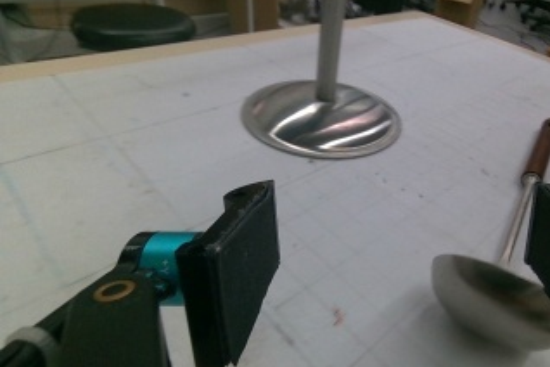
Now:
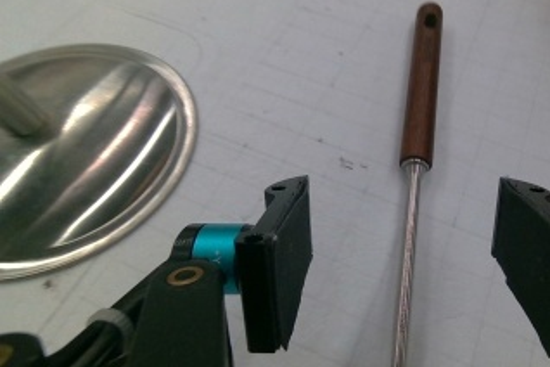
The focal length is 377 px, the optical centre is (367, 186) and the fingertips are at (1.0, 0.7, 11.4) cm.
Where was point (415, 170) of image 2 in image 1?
[532, 179]
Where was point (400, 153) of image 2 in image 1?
[523, 171]
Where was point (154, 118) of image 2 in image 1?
[375, 122]
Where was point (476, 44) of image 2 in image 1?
out of view
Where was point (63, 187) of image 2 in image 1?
[325, 126]
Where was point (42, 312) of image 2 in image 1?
[303, 171]
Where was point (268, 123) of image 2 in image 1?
[441, 142]
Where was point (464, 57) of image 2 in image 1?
out of view
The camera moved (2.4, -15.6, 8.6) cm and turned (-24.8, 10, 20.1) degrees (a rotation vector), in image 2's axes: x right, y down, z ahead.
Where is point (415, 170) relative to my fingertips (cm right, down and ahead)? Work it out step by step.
Match in image 1: (532, 179)
Lens distortion: small
Without the rotation = (532, 179) rotated by (24.8, -10, -20.1) degrees = (433, -40)
Shift in y = -40 − 170 = -210 px
Pixels from centre = -40 − 186 = -226 px
Depth = (focal length × move down − pixels from centre × move ahead) / shift = (377 × (-15.6) − (-226) × 8.6) / (-210) = (-5881.2 − (-1943.6)) / (-210) = -3937.6 / (-210) = 18.8 cm
Right of the camera = (x − centre x) × depth / focal length = (415 − 367) × 18.8 / 377 = 2.4 cm
Down from the camera = (y − centre y) × depth / focal length = (170 − 186) × 18.8 / 377 = -0.8 cm
From the fingertips = (right, down, depth) − fingertips = (2.4, -0.8, 18.8) − (1.0, 0.7, 11.4) = (1.4, -1.5, 7.4) cm
Would closing now pinch that exact spot? no
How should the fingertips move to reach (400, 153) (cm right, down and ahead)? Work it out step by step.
Match in image 1: (523, 171)
Lens distortion: small
Without the rotation = (523, 171) rotated by (24.8, -10, -20.1) degrees = (422, -47)
Shift in y = -47 − 153 = -200 px
Pixels from centre = -47 − 186 = -233 px
Depth = (focal length × move down − pixels from centre × move ahead) / shift = (377 × (-15.6) − (-233) × 8.6) / (-200) = (-5881.2 − (-2003.8)) / (-200) = -3877.4 / (-200) = 19.4 cm
Right of the camera = (x − centre x) × depth / focal length = (400 − 367) × 19.4 / 377 = 1.7 cm
Down from the camera = (y − centre y) × depth / focal length = (153 − 186) × 19.4 / 377 = -1.7 cm
From the fingertips = (right, down, depth) − fingertips = (1.7, -1.7, 19.4) − (1.0, 0.7, 11.4) = (0.7, -2.4, 8.0) cm
Would closing now pinch that exact spot? no
